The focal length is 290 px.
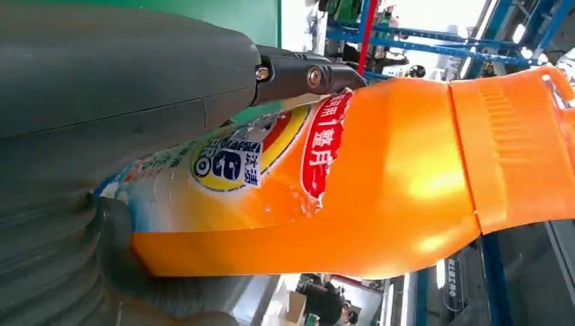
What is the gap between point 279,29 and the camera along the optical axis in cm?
76.8

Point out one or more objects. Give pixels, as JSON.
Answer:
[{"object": "bottle", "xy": [393, 176]}]
